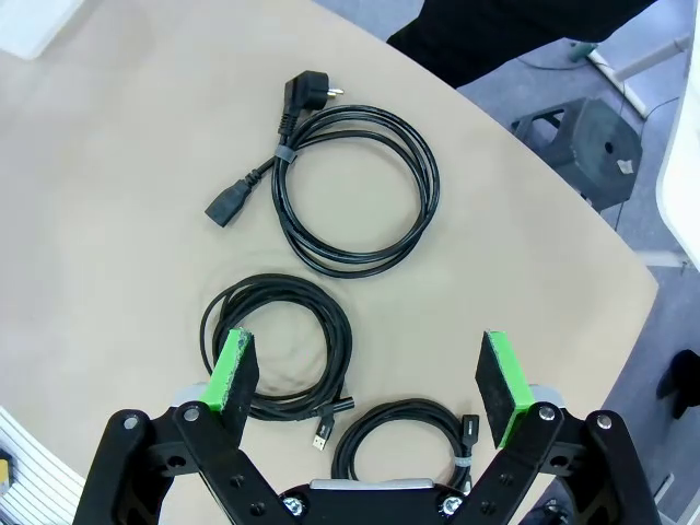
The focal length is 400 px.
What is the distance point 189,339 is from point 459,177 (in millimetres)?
310

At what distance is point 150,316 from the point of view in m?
0.351

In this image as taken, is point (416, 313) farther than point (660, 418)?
No

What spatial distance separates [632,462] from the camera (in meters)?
0.071

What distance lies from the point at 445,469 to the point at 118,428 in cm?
39.0

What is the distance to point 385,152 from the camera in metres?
0.371

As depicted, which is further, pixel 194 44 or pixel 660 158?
pixel 660 158

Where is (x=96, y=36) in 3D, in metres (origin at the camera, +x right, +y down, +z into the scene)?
(-0.294, -0.271, 0.329)

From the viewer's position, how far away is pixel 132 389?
13.80 inches

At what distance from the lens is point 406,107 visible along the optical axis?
37.1 centimetres

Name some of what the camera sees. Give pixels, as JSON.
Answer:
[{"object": "power cord coil", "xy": [356, 201]}]

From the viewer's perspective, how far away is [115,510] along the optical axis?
6.4 centimetres

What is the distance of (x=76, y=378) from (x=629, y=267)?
2.164 feet

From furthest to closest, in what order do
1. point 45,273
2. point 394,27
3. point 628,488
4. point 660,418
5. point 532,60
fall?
point 660,418, point 532,60, point 394,27, point 45,273, point 628,488

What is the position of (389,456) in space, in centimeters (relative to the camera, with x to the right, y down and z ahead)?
(4.0, 19.4, 38.3)

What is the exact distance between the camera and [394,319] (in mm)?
378

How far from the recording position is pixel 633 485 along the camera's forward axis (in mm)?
65

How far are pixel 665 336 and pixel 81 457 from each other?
209.7 cm
